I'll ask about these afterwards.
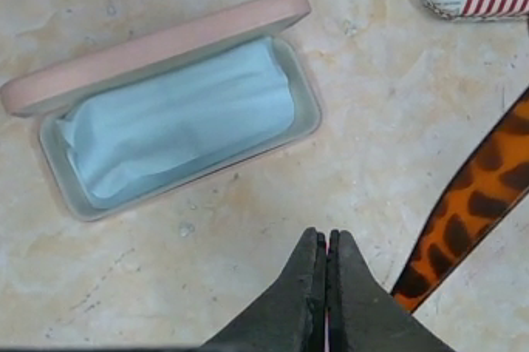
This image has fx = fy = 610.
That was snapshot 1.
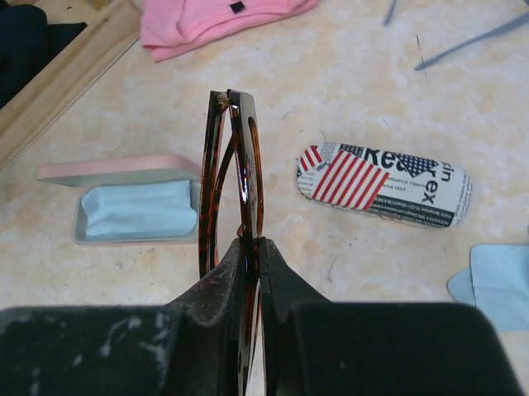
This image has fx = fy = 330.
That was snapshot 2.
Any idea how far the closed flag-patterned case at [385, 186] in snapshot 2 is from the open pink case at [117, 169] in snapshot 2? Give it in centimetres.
24.8 cm.

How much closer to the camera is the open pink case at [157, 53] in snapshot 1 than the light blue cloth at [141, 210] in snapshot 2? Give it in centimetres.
7.6 cm.

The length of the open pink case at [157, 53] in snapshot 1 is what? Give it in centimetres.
16.4 cm.

